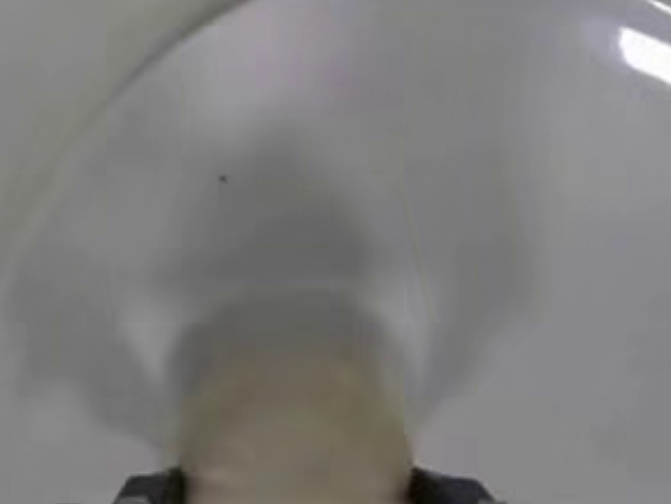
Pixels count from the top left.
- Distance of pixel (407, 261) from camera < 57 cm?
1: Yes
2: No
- 1
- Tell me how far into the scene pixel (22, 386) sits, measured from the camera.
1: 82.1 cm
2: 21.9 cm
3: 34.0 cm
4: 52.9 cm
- 2
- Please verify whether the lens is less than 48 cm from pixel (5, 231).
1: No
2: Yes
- 2
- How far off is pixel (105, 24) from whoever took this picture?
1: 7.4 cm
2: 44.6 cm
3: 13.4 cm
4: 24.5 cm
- 4
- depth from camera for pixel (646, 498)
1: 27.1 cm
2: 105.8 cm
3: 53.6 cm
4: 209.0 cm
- 1
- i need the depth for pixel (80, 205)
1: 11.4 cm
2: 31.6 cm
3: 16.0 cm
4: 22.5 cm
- 4
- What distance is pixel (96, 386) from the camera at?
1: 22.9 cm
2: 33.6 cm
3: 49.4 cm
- 1
